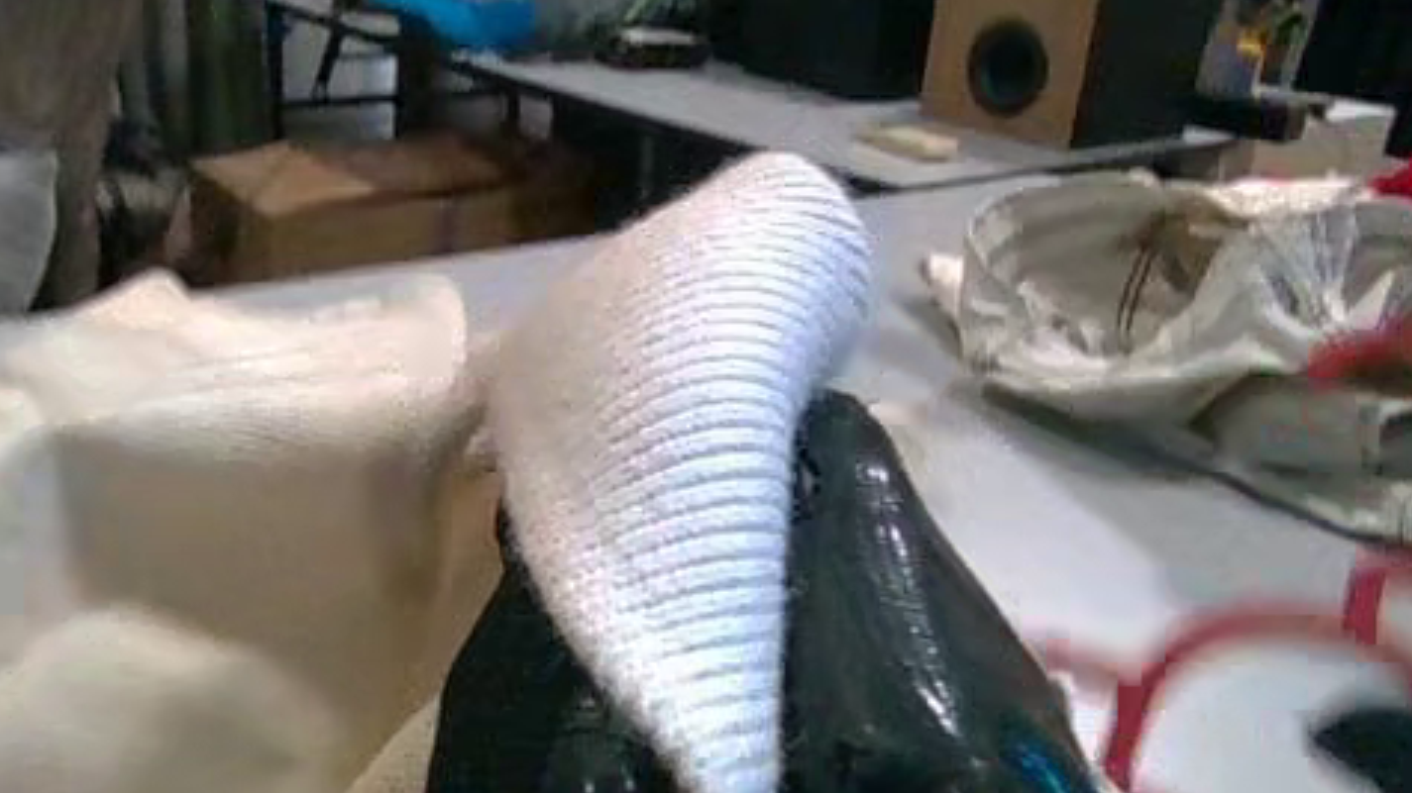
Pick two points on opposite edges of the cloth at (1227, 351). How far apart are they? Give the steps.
Actual size ≈ 16.0 cm
Endpoints: (1185, 455), (1295, 189)
Size in pixels = √((1295 - 1185)² + (455 - 189)²) = 288 px
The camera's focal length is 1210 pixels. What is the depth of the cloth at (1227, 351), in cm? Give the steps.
Depth = focal length · actual size / size in pixels = 1210 · 16.0 / 288 = 67.2 cm
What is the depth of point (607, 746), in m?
0.057
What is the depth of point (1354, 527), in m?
0.565
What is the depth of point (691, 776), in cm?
5.7
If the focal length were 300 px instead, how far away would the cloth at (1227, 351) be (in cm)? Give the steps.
Depth = focal length · actual size / size in pixels = 300 · 16.0 / 288 = 16.7 cm
